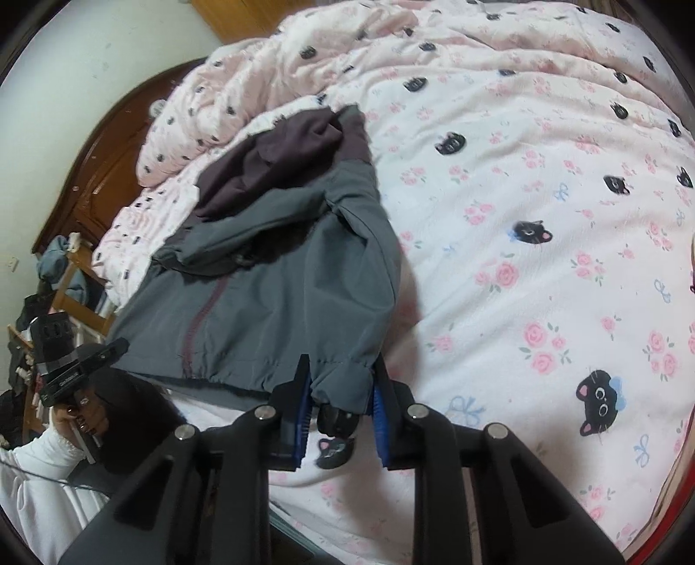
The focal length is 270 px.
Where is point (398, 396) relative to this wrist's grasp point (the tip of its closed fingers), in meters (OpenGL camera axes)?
(0.020, -0.001, 0.041)

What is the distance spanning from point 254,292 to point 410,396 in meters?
0.158

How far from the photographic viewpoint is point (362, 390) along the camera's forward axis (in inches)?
3.94

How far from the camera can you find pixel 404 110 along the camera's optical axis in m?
0.277

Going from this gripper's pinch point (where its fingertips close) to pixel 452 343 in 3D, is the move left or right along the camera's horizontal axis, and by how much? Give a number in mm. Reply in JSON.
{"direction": "right", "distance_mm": 60}

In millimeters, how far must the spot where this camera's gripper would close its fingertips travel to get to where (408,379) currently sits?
39

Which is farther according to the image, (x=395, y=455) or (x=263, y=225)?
(x=263, y=225)

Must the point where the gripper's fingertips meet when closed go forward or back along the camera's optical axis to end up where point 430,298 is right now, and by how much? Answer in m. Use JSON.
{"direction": "forward", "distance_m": 0.028}

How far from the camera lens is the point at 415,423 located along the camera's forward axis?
0.233 feet

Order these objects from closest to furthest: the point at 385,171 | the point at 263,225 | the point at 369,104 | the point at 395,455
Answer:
the point at 395,455 < the point at 263,225 < the point at 385,171 < the point at 369,104

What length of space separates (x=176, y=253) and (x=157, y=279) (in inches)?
2.77

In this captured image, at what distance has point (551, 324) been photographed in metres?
0.108

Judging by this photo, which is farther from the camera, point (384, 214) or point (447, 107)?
point (447, 107)

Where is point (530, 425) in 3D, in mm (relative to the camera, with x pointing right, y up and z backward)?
(92, -64, -92)

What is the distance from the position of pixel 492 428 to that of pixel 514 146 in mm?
247

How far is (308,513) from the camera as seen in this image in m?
0.132

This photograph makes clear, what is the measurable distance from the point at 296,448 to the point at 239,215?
0.213 m

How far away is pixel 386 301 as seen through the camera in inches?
5.08

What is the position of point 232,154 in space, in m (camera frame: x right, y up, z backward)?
(-0.143, 0.181, -0.300)

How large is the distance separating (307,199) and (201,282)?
14.5cm

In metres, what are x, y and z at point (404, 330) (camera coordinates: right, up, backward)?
(0.038, -0.023, -0.152)

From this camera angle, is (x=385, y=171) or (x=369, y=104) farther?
(x=369, y=104)

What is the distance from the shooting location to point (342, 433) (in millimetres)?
99

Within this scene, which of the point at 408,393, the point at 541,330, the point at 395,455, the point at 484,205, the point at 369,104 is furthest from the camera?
the point at 369,104

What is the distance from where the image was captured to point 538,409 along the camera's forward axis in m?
0.093

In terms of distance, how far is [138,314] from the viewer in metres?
0.260

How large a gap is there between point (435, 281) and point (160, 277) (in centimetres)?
31.3
